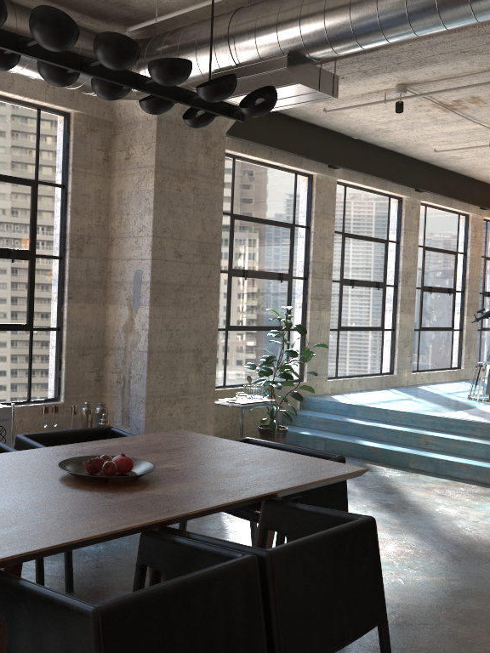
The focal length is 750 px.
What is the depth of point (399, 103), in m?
7.05
